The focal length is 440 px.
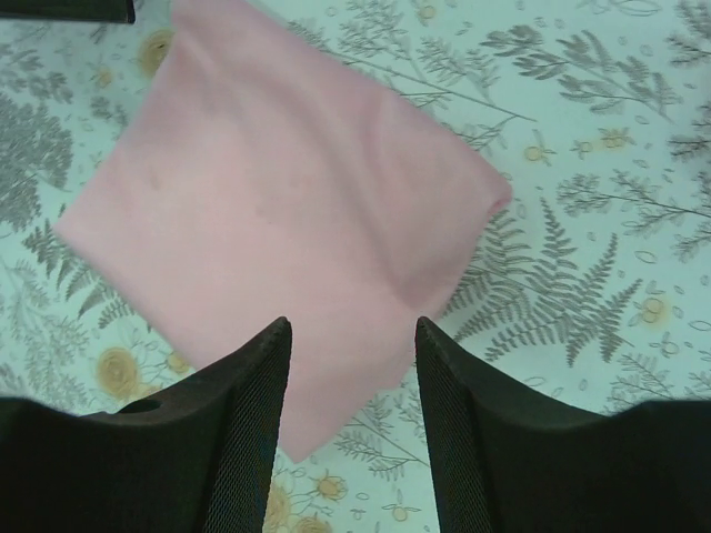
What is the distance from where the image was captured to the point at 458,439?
0.084 metres

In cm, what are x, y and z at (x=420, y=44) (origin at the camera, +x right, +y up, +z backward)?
(3.9, 13.8, -26.4)

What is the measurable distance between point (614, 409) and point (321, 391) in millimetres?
169

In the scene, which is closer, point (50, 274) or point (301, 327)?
point (301, 327)

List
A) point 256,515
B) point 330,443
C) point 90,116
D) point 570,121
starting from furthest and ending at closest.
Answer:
1. point 90,116
2. point 330,443
3. point 570,121
4. point 256,515

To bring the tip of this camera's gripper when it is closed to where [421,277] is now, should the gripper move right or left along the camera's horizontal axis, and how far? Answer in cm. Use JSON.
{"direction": "right", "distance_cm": 3.8}

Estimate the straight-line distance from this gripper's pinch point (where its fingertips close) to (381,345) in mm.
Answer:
114

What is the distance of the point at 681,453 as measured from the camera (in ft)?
0.104

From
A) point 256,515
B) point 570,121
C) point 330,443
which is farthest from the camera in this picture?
point 330,443

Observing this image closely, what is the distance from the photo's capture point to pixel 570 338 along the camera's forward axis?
0.247 meters

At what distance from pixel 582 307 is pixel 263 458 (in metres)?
0.207

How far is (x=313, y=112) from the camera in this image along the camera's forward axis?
0.882 ft

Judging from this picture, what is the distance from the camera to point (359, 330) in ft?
0.857

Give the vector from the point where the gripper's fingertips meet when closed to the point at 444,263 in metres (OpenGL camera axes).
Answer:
(0.050, 0.023, -0.092)

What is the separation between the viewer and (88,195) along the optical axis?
0.313m

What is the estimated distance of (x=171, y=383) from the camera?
0.319 metres

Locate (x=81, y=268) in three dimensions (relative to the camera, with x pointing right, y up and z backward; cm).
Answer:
(-21.4, 0.3, -33.8)

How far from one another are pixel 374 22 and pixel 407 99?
0.177 ft

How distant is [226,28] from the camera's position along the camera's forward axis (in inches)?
11.21

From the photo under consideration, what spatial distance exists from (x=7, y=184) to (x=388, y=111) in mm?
323

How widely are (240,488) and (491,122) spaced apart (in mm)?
237

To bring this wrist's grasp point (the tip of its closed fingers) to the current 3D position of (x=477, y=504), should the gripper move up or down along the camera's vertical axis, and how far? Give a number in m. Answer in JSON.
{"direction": "down", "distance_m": 0.020}

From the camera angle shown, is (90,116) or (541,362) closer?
(541,362)

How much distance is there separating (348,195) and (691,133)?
18.7cm

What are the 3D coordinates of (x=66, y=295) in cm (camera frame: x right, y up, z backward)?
(-23.0, -1.9, -34.3)

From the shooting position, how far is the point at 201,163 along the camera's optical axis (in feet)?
0.933

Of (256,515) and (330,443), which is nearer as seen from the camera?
(256,515)
